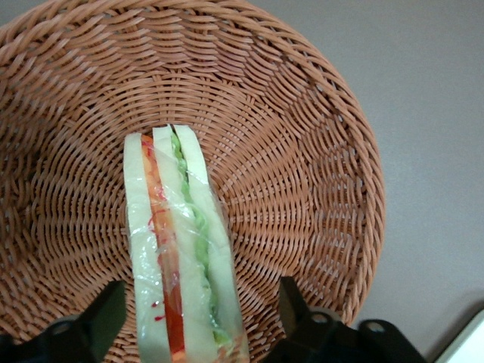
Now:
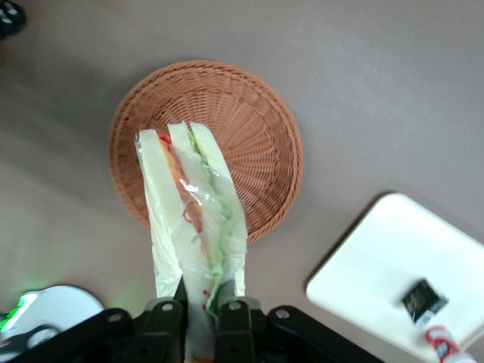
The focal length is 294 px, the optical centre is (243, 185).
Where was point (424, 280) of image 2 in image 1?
out of view
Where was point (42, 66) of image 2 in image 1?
out of view
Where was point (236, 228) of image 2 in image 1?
moved
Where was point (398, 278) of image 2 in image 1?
out of view
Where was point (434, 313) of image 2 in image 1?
out of view
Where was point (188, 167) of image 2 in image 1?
moved
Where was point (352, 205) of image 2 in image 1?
[433, 320]
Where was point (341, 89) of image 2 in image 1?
[436, 109]
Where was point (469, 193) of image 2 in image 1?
out of view
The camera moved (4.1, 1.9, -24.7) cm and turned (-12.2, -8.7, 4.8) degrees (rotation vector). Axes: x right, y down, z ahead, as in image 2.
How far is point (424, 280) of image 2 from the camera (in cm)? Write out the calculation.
Same point in image 1: out of view, so can't triangulate
Depth by eye: about 56.2 cm
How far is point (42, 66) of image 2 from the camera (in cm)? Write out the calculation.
Same point in image 1: out of view, so can't triangulate
Depth by eye: about 44.7 cm
